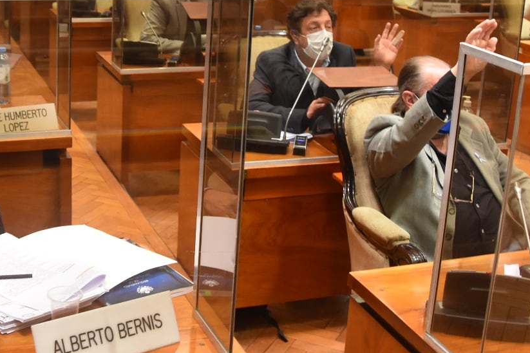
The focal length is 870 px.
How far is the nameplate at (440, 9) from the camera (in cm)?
400.8
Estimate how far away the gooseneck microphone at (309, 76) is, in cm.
332.2
